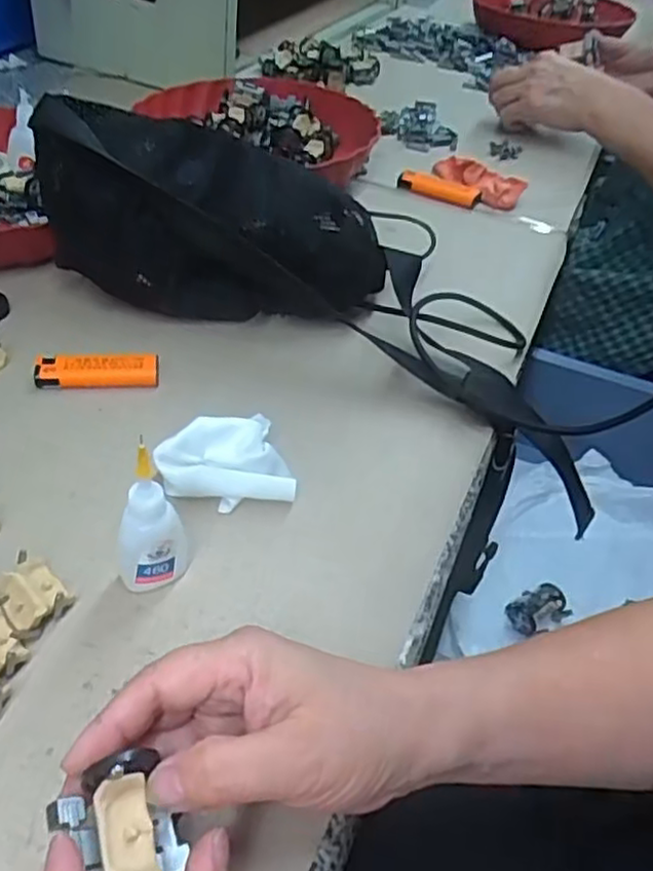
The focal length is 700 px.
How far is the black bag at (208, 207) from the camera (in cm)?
51.6
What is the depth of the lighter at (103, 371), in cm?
47.2
